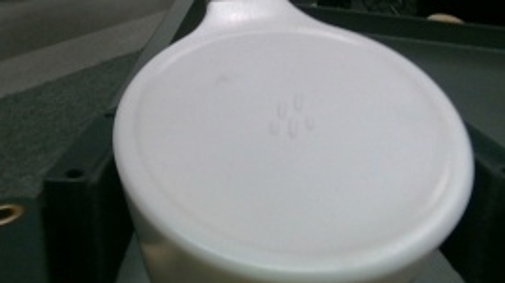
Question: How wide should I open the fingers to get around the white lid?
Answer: 65 mm

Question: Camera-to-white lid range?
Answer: 77 mm

